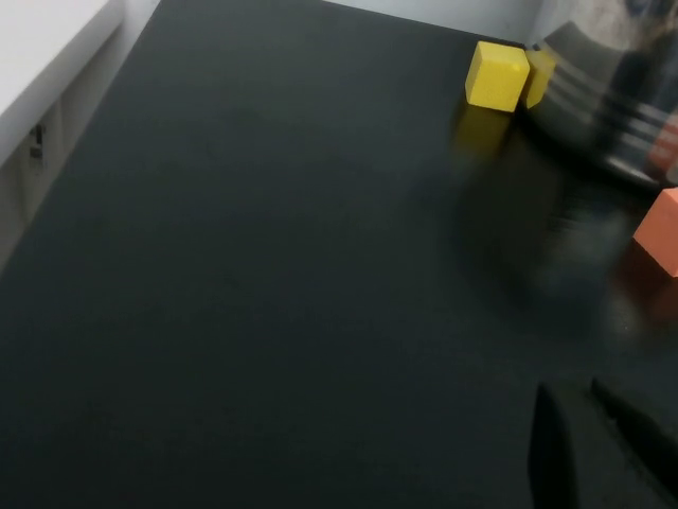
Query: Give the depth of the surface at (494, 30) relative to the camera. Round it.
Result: 27 inches
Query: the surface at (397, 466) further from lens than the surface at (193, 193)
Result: no
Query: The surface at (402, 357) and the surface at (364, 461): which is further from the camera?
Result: the surface at (402, 357)
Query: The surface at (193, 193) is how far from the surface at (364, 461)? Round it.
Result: 7 inches
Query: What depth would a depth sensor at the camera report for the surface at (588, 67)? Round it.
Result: 18 inches
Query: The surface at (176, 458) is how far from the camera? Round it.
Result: 9 inches
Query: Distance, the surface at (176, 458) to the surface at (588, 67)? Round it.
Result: 16 inches
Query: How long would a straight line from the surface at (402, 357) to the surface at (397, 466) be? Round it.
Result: 2 inches
